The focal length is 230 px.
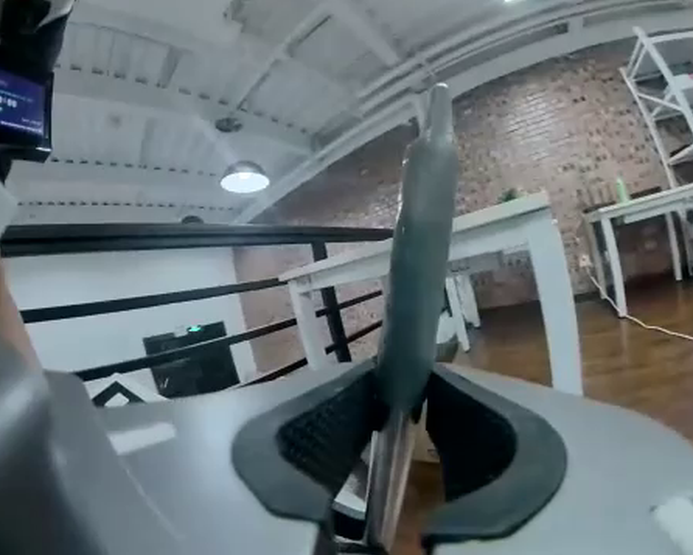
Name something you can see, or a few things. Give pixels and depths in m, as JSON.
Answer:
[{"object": "grey grip", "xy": [415, 249], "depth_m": 0.083}]

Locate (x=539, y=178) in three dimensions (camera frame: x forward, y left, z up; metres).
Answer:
(1.465, -1.632, 0.846)

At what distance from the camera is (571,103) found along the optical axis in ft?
3.580

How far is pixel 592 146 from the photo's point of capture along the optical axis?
1.074 meters

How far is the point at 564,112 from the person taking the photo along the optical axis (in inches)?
45.49

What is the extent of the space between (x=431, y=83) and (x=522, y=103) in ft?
3.180

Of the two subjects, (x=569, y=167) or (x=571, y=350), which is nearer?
(x=571, y=350)

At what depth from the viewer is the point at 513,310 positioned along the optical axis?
5.682ft

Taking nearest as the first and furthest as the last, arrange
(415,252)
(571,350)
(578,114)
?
(415,252)
(571,350)
(578,114)

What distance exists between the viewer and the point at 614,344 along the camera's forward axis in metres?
0.704

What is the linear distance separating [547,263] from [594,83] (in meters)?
2.444

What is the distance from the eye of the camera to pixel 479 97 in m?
1.643

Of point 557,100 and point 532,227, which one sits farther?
point 557,100

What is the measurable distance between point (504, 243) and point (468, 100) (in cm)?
235.7

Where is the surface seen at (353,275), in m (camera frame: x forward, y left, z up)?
(0.642, -0.018, 0.004)

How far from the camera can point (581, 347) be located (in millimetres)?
840

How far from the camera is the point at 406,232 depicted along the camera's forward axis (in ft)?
0.276
